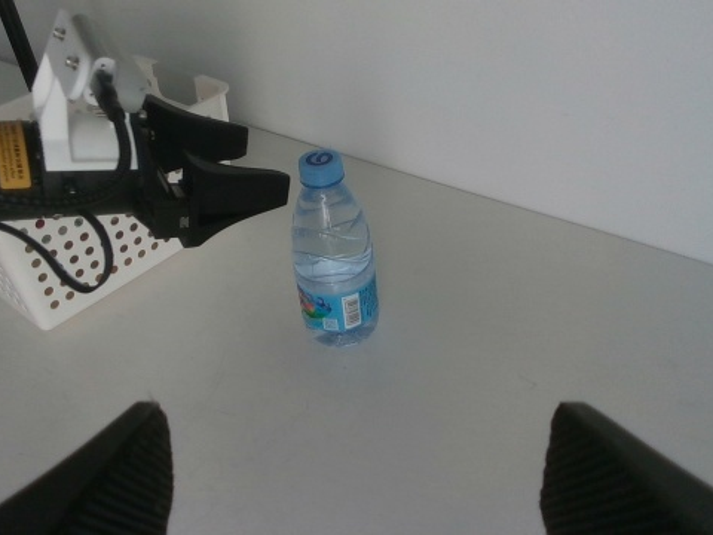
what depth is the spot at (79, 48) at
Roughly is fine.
About 335 millimetres.
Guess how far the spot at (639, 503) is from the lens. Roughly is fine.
About 88 millimetres.
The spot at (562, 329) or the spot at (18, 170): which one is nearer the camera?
The spot at (18, 170).
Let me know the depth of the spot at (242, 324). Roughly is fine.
About 610 millimetres.
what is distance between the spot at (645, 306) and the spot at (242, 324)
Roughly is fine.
About 348 millimetres.
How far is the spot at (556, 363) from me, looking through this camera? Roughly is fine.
About 538 millimetres.
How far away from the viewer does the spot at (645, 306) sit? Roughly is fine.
About 579 millimetres.
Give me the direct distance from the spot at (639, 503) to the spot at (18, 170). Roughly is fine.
About 350 millimetres.
